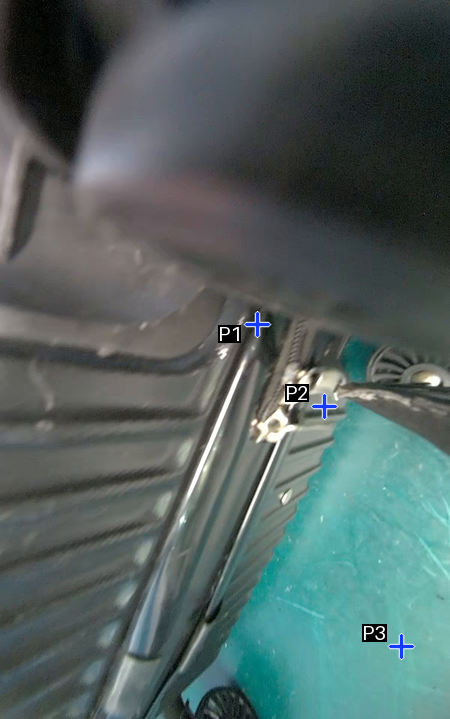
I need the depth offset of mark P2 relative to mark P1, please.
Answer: 4 centimeters.
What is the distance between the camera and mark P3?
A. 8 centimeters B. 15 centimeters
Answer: B.
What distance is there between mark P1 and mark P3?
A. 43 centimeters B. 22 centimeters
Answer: B.
